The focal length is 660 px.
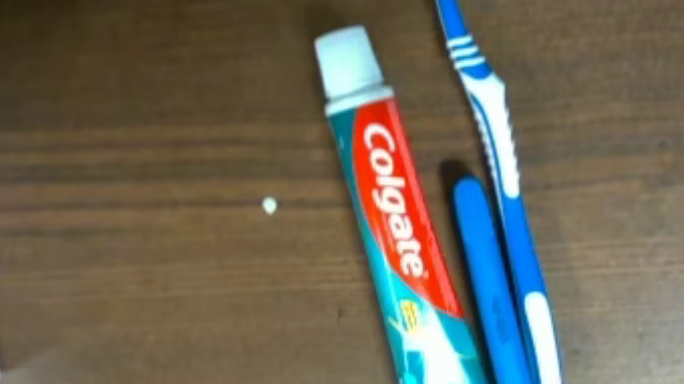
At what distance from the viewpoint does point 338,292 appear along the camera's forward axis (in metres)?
0.22

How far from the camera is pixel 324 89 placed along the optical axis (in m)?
0.20

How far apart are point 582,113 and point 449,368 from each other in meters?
0.09

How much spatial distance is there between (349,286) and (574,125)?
0.09 m

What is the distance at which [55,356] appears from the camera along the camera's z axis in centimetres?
24.0

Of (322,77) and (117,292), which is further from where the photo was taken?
(117,292)

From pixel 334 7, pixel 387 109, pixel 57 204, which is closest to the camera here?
pixel 387 109

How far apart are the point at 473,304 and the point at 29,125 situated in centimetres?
16.4

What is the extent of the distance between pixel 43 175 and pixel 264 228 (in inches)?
3.17

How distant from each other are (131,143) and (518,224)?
0.13 meters

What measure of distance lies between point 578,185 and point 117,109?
156mm

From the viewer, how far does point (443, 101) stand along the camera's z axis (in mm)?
211

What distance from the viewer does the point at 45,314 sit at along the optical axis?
0.24 metres

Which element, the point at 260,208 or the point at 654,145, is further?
the point at 260,208

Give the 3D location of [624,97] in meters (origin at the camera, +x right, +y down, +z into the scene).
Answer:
(0.089, -0.030, 0.201)

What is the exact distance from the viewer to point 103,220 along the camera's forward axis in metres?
0.23

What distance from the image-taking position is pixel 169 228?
22.9 centimetres

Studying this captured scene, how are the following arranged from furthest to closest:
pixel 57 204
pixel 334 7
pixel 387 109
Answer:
1. pixel 57 204
2. pixel 334 7
3. pixel 387 109

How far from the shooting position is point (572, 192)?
20.6cm

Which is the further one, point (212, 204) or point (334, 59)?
point (212, 204)

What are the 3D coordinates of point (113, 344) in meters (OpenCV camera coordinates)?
(-0.080, 0.055, 0.236)

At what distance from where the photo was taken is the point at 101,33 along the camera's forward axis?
0.751ft

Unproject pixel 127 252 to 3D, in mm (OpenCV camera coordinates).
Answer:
(-74, 21, 233)
